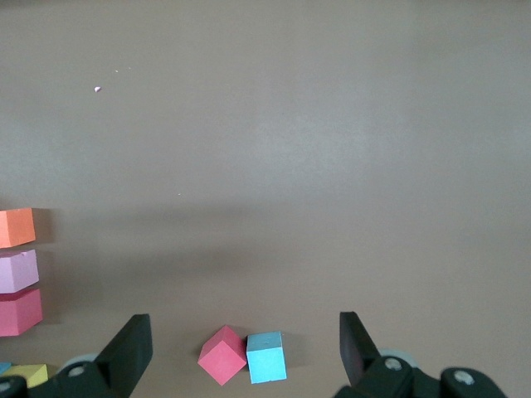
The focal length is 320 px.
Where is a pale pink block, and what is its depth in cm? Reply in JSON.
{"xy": [19, 274], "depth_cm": 53.4}
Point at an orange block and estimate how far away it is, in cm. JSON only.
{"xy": [17, 230], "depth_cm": 53.0}
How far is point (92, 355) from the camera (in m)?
0.59
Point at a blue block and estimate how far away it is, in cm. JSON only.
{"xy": [266, 361], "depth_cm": 54.6}
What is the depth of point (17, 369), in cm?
58.2
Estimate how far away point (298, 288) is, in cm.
59.2
